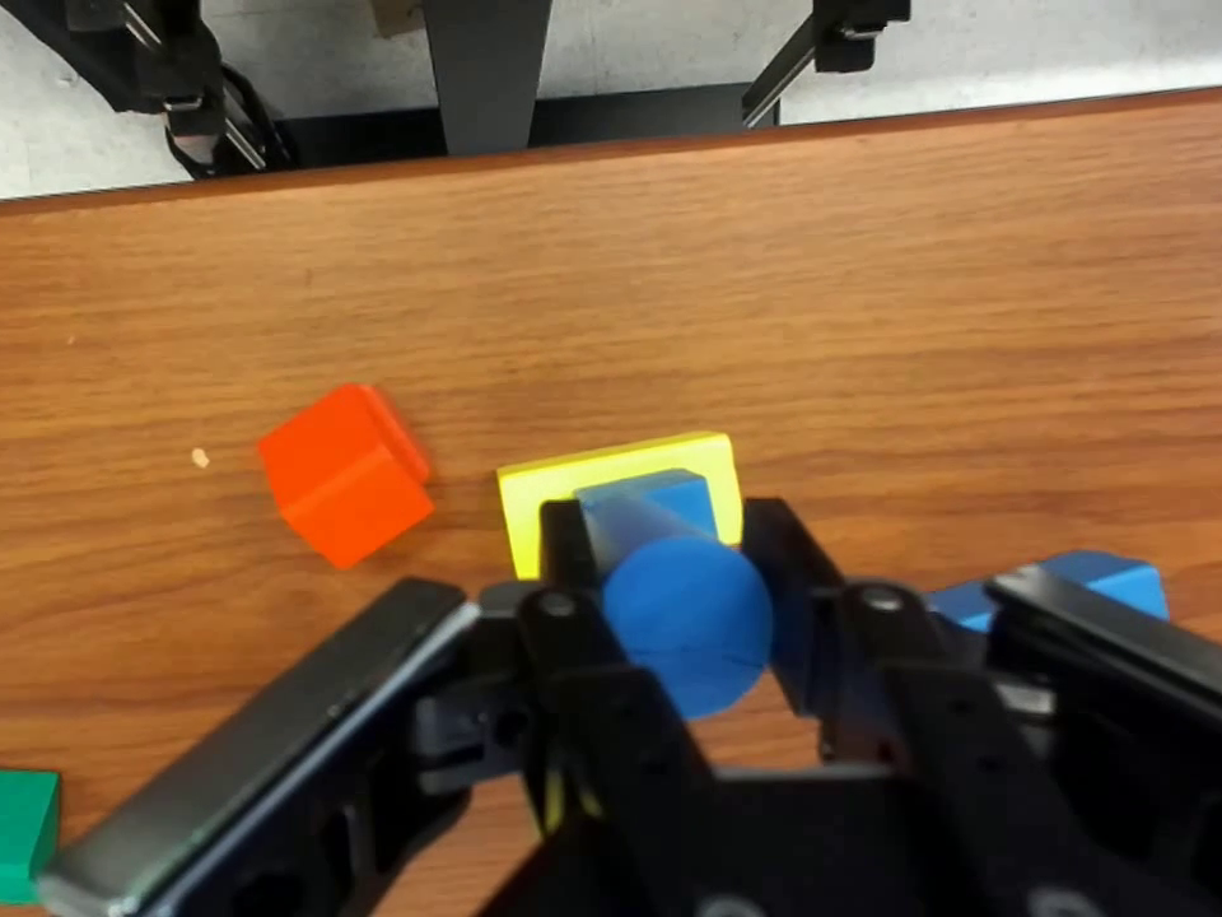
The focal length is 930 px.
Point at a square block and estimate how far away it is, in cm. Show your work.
Location: (345, 462)
Edges: (304, 411), (389, 540)
Size in pixels = √((389 − 304)² + (540 − 411)²) = 154 px
Real size ≈ 3.9 cm
Depth = focal length × real size ÷ size in pixels = 930 × 3.9 ÷ 154 = 23.6 cm
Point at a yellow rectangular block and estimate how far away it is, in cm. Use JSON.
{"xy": [549, 475], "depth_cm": 24.7}
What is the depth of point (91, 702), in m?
0.278
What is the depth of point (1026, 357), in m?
0.279
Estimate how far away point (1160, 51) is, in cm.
98.0
